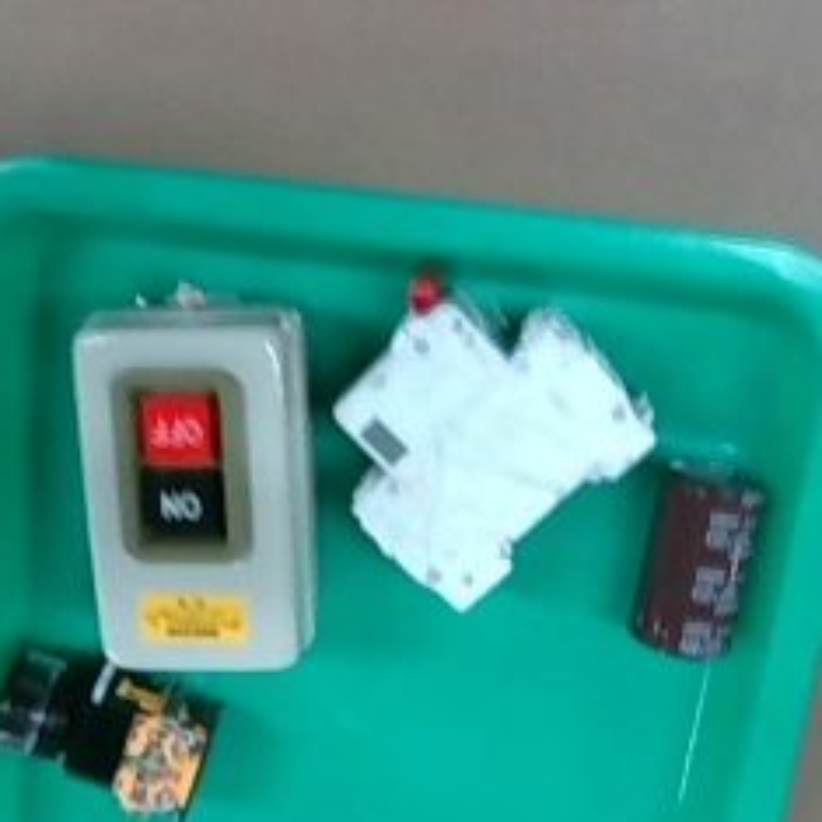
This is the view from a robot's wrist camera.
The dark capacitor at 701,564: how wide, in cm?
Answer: 2.8 cm
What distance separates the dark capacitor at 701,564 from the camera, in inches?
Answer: 14.8 in
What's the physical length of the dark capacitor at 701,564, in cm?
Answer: 5.4 cm
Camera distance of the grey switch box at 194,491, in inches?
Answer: 14.2 in
